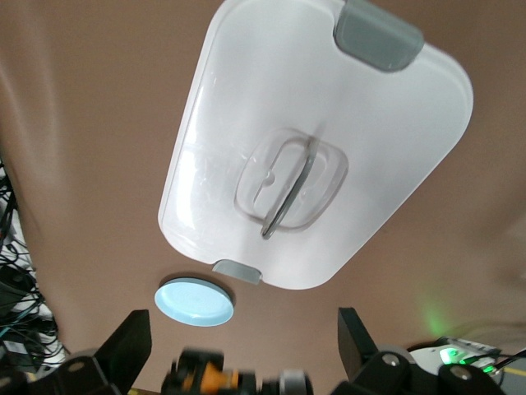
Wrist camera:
Query: How far left/right, up/down and in/out from the fingertips is the orange switch at (209, 380)? No need to be exact.
Result: Left by 1 inch, down by 1 inch, back by 1 inch
